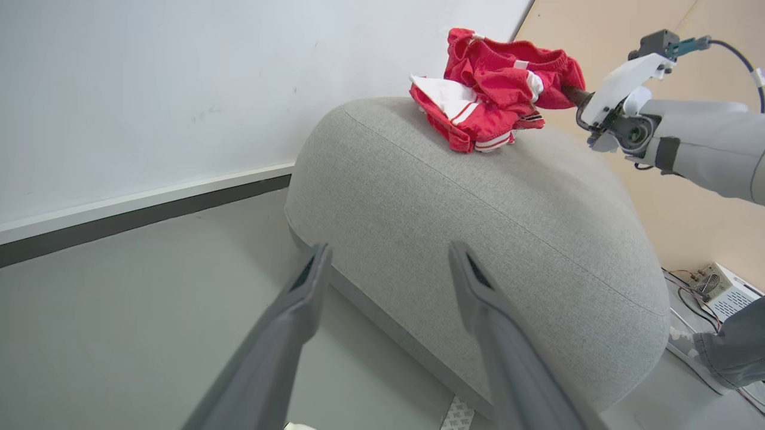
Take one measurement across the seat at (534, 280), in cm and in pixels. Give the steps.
Actual size ≈ 52.2 cm
Endpoints: (333, 110), (646, 376)
Size in the image = √((646 - 333)² + (376 - 110)²) = 411 px
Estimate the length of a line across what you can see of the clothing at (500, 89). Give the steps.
Actual size ≈ 18.6 cm
Endpoints: (460, 28), (527, 129)
Size in the image = √((527 - 460)² + (129 - 28)²) = 121 px
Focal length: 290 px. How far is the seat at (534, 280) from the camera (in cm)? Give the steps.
Depth = focal length × actual size / size in the image = 290 × 52.2 / 411 = 36.8 cm
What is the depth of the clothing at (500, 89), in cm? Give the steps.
Depth = focal length × actual size / size in the image = 290 × 18.6 / 121 = 44.6 cm
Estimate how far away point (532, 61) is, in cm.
40.5
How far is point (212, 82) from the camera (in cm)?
48.2
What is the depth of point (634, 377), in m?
0.315
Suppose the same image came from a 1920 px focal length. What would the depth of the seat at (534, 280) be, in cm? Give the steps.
Depth = focal length × actual size / size in the image = 1920 × 52.2 / 411 = 243.9 cm
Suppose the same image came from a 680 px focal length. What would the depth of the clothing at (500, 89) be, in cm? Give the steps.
Depth = focal length × actual size / size in the image = 680 × 18.6 / 121 = 104.5 cm
